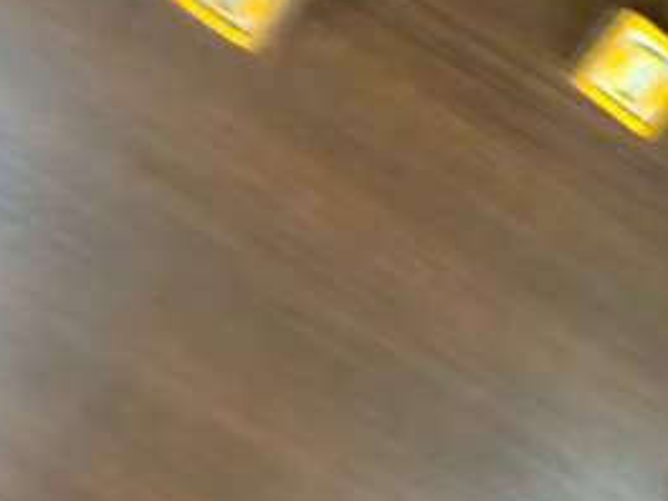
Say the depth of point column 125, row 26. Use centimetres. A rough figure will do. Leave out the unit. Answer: 32
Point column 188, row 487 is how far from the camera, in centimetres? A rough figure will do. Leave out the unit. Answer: 38
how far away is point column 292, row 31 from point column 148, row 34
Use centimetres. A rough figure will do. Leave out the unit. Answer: 6
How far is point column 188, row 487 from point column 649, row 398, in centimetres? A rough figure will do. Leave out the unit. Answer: 20
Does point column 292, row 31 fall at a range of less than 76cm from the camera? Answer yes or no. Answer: Yes.
